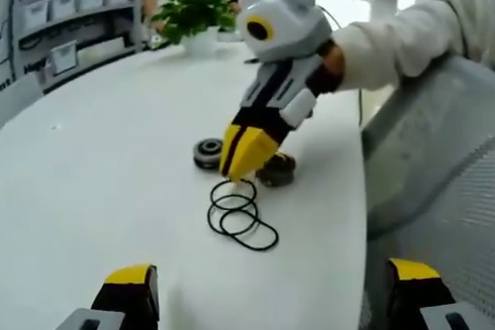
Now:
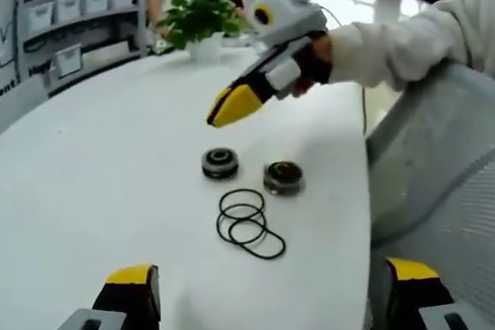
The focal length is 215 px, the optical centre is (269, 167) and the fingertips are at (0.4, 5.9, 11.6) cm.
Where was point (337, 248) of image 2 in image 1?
[332, 240]
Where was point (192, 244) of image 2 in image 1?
[184, 237]
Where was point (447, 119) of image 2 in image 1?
[443, 111]
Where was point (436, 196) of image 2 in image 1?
[435, 185]
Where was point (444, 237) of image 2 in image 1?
[444, 227]
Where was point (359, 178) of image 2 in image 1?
[354, 170]
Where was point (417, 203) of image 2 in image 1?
[415, 193]
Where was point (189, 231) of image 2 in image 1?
[182, 224]
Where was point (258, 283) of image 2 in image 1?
[251, 275]
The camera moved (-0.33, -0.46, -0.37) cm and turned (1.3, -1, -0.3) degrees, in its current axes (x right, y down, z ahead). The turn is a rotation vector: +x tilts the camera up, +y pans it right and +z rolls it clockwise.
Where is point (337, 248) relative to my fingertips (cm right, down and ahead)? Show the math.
Match in image 1: (332, 240)
Lens distortion: small
Corrected for the turn = (332, 240) rotated by (-1.3, 1, 0.3) degrees = (336, 246)
Shift in y = 246 - 248 = -2 px, too small to triangulate
Depth by eye ≈ 17.3 cm
Right of the camera ≈ 6.0 cm
Down from the camera ≈ 7.2 cm
Offset = (right, down, depth) - fingertips = (6.0, 7.2, 17.3) - (0.4, 5.9, 11.6) = (5.6, 1.3, 5.7) cm
Between the fingers? no
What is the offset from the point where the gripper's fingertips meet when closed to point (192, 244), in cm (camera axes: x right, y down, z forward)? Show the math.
Match in image 1: (184, 237)
Lens distortion: too large to triangulate
Depth by eye ≈ 16.5 cm
Right of the camera ≈ -6.5 cm
Down from the camera ≈ 6.6 cm
Offset = (right, down, depth) - fingertips = (-6.5, 6.6, 16.5) - (0.4, 5.9, 11.6) = (-6.9, 0.7, 4.9) cm
Between the fingers? no
